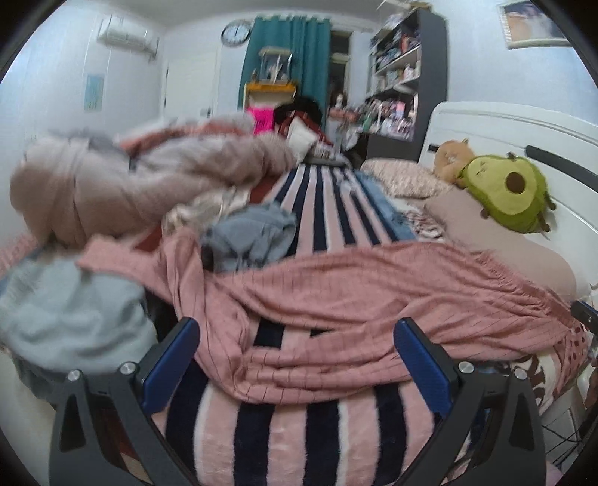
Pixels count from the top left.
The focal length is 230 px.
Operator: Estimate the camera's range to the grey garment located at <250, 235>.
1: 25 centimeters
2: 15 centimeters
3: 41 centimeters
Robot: 3
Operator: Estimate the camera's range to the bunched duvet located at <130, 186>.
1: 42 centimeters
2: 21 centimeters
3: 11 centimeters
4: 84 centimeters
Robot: 1
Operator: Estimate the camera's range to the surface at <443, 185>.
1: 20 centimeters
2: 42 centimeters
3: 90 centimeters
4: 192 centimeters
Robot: 3
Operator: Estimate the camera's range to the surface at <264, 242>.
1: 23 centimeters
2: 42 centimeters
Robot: 2
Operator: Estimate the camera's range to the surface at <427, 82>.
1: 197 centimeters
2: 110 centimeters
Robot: 2
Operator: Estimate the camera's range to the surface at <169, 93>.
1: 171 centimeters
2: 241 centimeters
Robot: 2
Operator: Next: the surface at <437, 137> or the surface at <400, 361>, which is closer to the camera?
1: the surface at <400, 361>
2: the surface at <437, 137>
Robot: 1
